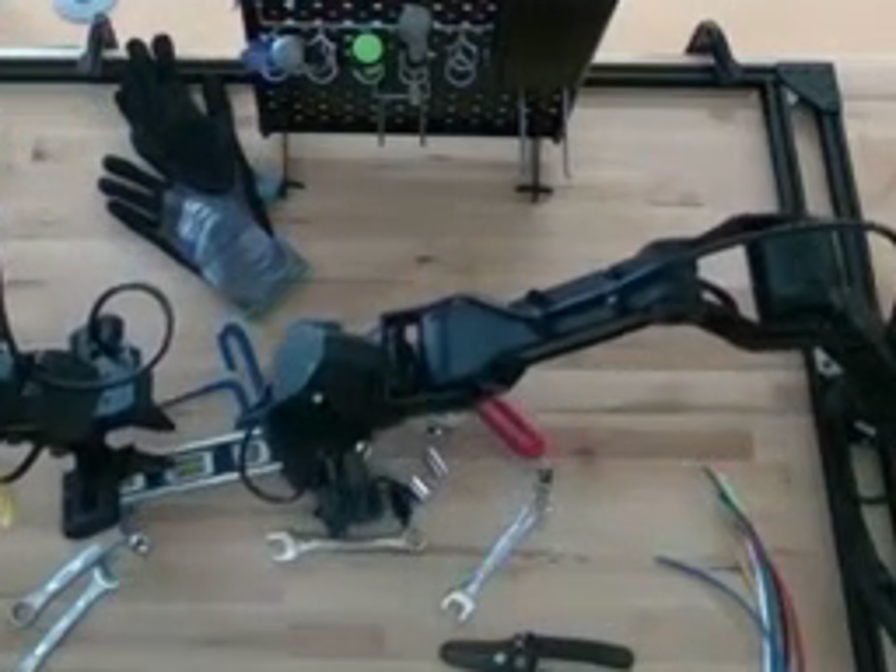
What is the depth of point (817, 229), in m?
0.73
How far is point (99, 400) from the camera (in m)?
0.85
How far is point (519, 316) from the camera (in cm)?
80.3
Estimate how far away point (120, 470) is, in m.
0.88
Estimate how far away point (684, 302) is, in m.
0.72
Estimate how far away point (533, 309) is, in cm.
79.5
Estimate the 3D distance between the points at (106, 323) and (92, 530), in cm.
17.1
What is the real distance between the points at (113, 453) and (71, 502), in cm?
4.9
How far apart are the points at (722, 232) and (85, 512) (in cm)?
50.6
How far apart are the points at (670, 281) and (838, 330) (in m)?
0.12
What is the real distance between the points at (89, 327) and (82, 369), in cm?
15.0
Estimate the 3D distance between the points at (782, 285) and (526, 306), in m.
0.17
